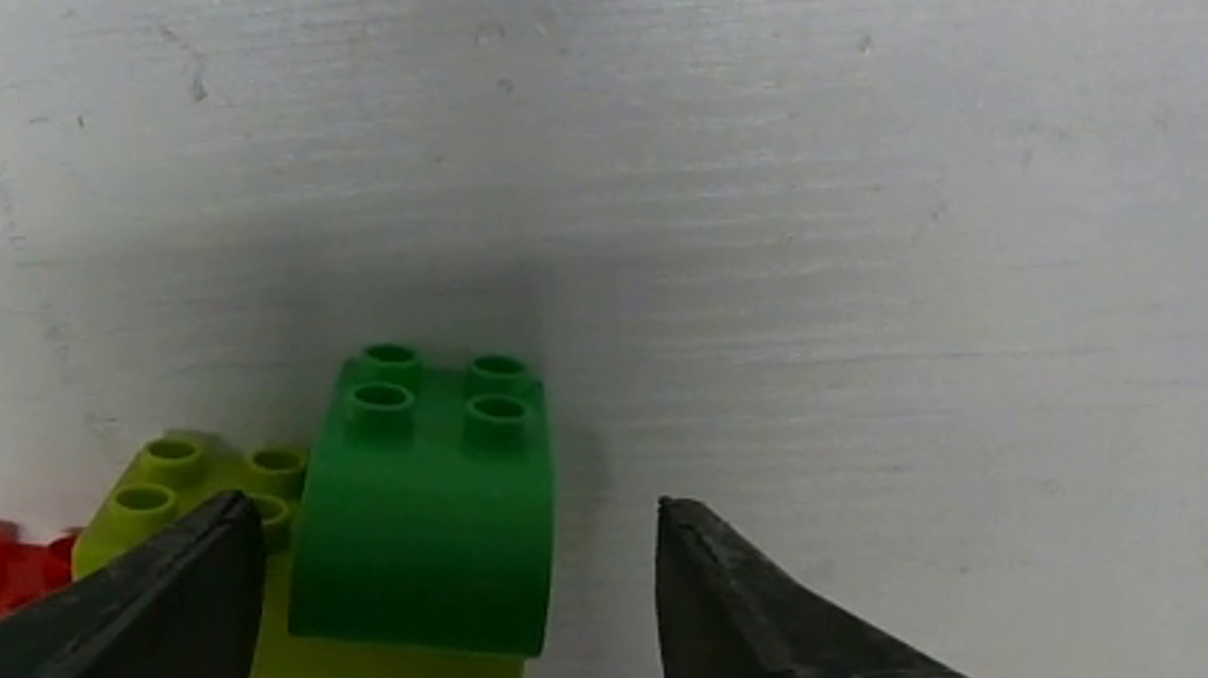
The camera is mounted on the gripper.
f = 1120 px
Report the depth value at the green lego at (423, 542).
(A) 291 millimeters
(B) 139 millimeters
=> (B)
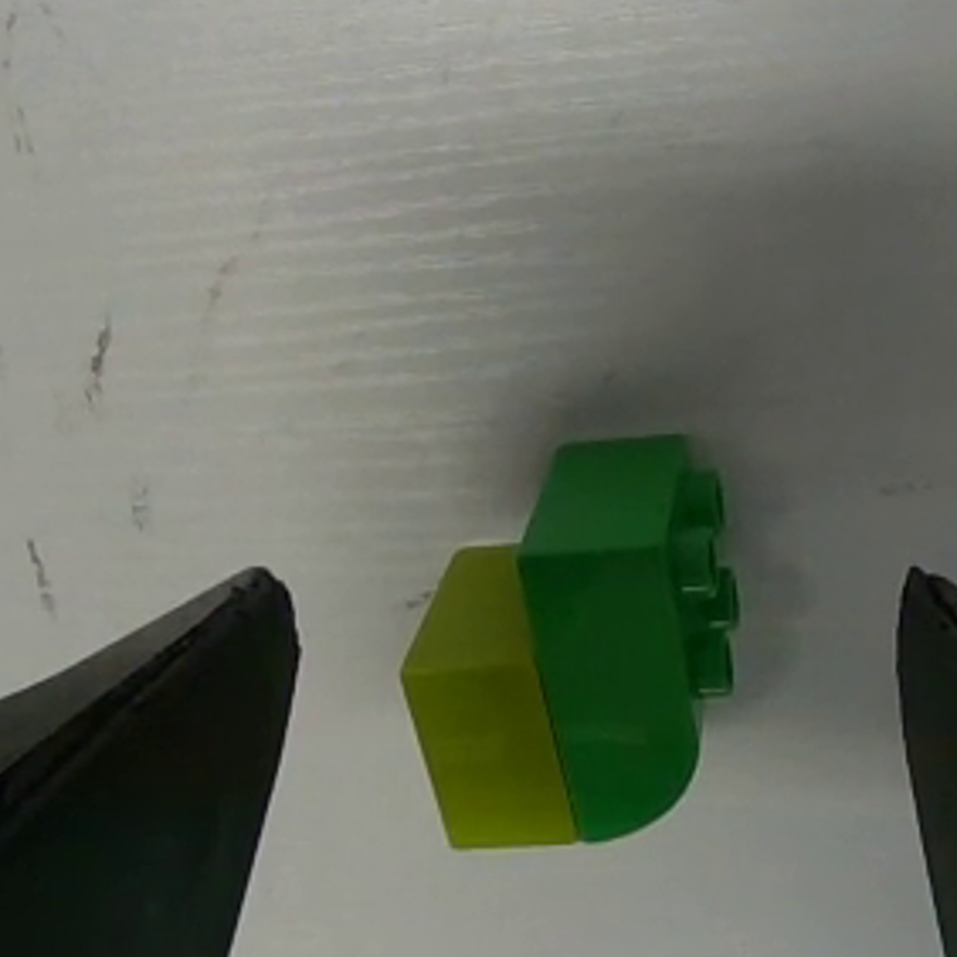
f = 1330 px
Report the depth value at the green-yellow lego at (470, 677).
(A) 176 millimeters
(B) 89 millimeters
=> (A)
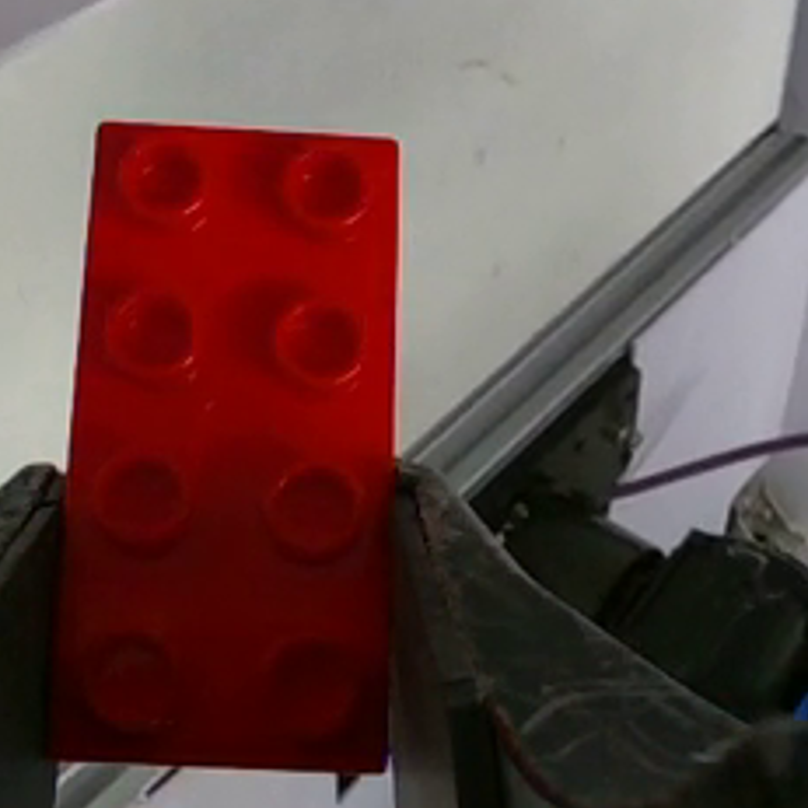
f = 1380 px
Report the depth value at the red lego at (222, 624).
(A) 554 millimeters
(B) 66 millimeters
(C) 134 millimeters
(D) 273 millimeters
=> (C)
